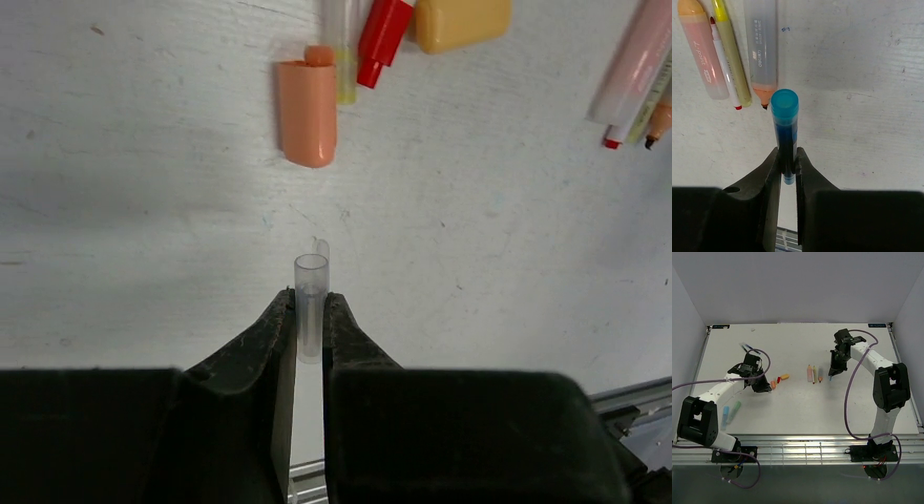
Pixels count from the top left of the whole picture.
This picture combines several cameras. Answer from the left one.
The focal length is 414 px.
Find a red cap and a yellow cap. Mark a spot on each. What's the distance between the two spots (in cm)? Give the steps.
Red cap: at (383, 32), depth ≈ 16.1 cm
Yellow cap: at (462, 22), depth ≈ 16.5 cm
Offset in the image plane ≈ 3.3 cm
Depth offset = 16.5 - 16.1 = 0.4 cm
Straight-line distance = √(offset in the image plane² + depth offset²) = √(3.3² + 0.4²) = 3.3 cm
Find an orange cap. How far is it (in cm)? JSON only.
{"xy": [307, 110], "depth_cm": 15.7}
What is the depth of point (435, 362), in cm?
31.1
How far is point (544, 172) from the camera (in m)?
0.26
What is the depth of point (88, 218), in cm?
16.4
